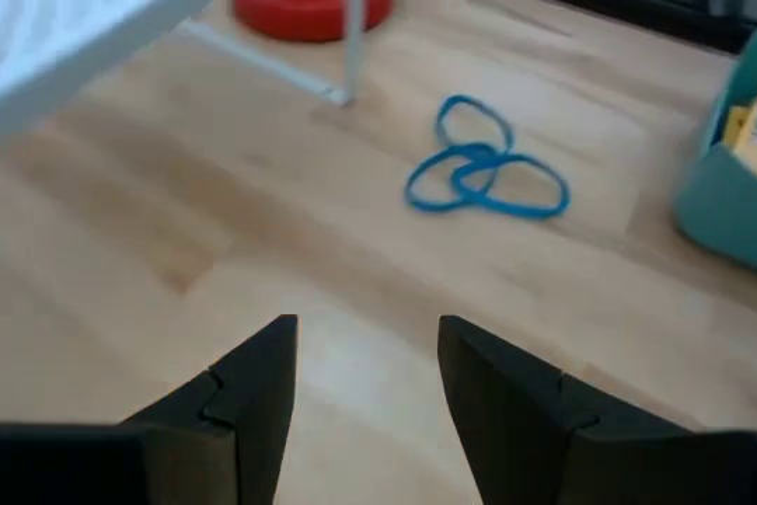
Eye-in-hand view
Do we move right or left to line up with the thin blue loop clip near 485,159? right
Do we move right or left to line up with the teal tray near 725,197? right
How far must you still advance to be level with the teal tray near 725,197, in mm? 133
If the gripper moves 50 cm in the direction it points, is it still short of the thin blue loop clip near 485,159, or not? No
